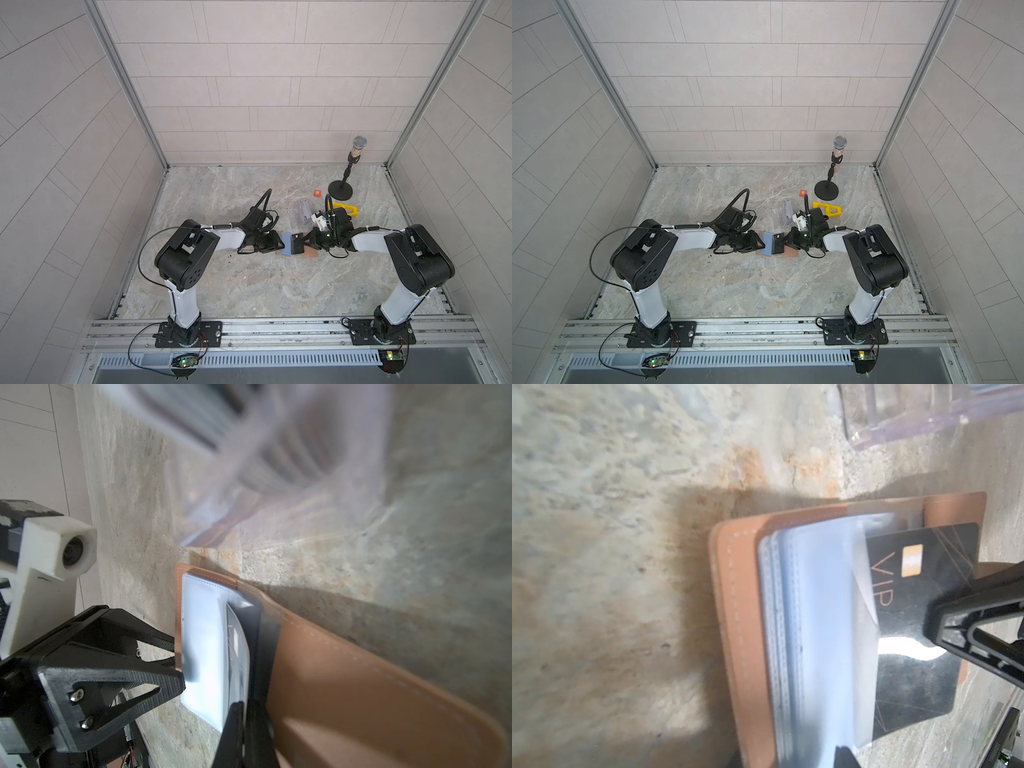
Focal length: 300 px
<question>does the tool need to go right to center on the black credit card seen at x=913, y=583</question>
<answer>yes</answer>
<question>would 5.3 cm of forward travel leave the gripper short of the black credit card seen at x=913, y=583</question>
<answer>no</answer>
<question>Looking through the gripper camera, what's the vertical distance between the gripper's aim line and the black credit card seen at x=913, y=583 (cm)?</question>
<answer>Moving 3.8 cm up aligns it.</answer>
